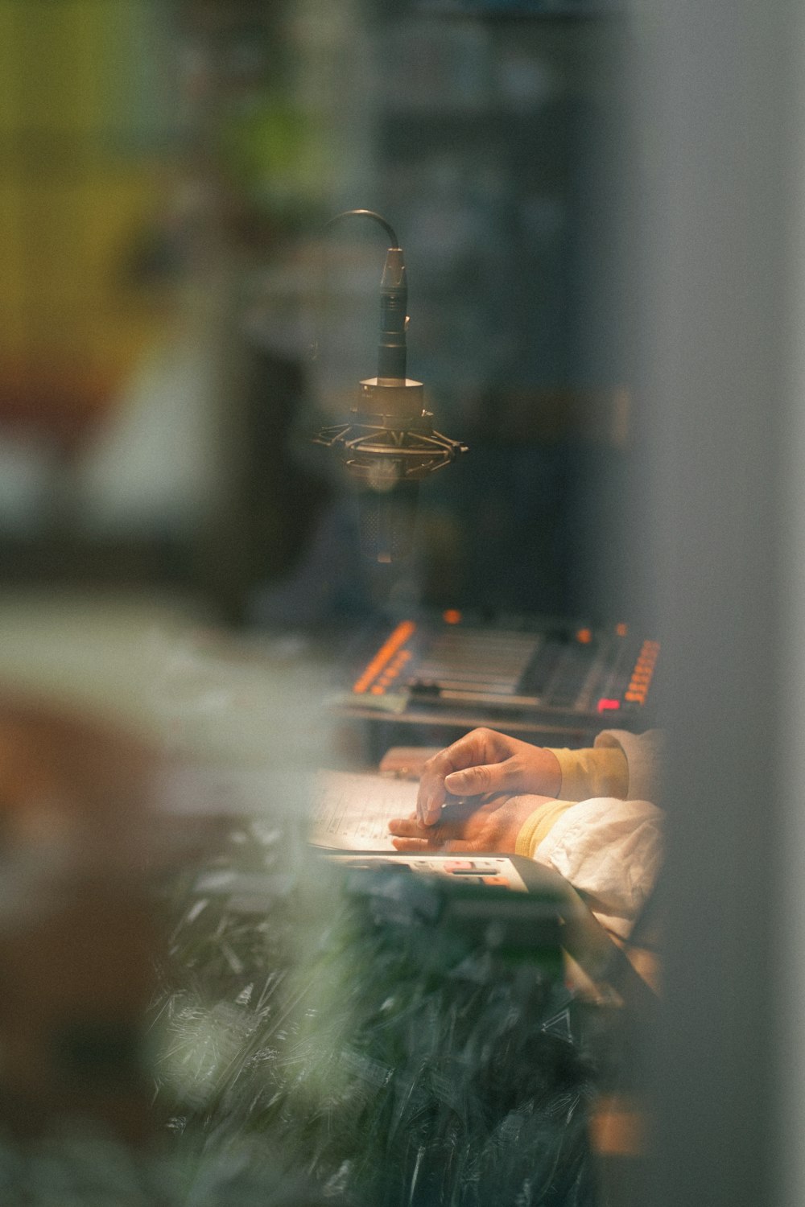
In camera coordinates, the printed script page at (357, 810) has a depth of 6.3 feet.
The audio mixing console at (502, 677) and point (551, 907) sit about 2.7 feet from each other.
Of point (551, 907) and the audio mixing console at (502, 677), the one farther from the camera is the audio mixing console at (502, 677).
The image puts point (244, 105) at a depth of 9.5 feet.
From where the picture was taken, the condenser microphone at (390, 425) is about 5.9 feet away.
